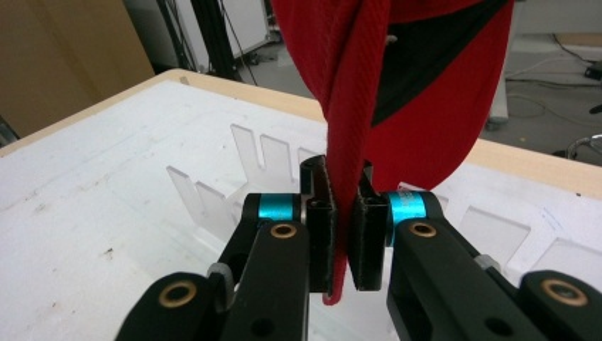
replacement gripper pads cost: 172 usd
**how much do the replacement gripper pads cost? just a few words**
172 usd

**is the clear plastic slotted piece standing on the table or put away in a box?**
standing on the table

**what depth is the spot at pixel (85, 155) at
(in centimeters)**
39.2 centimetres.

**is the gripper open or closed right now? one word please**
closed

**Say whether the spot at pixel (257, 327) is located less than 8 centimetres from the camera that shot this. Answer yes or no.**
Yes.

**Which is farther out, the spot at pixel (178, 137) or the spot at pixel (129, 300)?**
The spot at pixel (178, 137).

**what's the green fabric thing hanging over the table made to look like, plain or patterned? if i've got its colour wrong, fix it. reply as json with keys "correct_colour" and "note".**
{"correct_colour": "red", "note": "the fabric thing is red with a black part, not green"}

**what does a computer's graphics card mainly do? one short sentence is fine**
it renders the images and video that show up on the screen.

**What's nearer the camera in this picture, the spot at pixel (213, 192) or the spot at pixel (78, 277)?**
The spot at pixel (213, 192).

